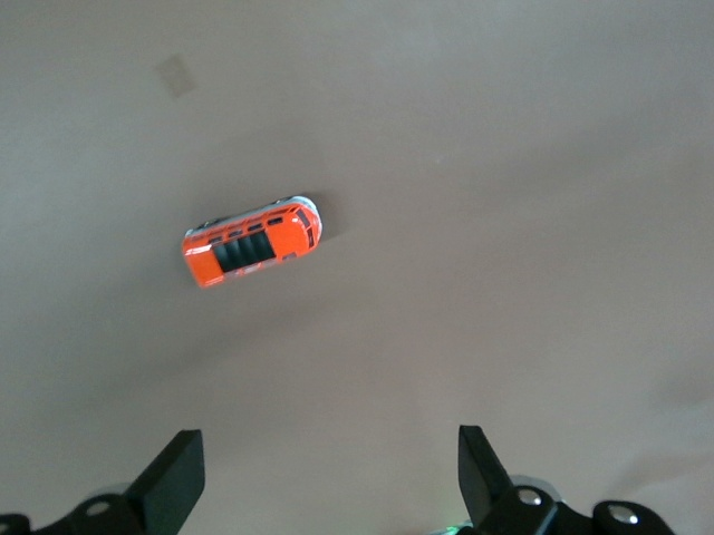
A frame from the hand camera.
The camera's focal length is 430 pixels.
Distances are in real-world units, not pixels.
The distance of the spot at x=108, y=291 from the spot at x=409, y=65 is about 36 centimetres.
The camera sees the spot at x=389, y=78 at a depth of 39 centimetres.
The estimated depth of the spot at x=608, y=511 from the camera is 10 centimetres.
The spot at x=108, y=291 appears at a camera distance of 43 centimetres.
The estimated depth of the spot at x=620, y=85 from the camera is 41 centimetres.
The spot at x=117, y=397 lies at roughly 48 centimetres from the camera.
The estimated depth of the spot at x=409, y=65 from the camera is 38 centimetres.
